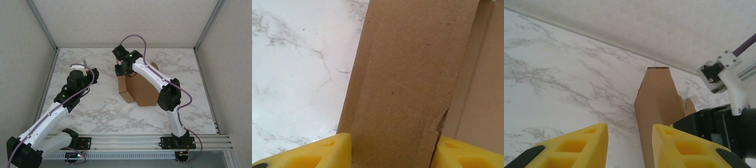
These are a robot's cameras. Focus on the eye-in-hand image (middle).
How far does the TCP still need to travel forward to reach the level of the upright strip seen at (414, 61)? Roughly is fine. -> Estimated 0.01 metres.
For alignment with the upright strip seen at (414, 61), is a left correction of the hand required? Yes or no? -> No
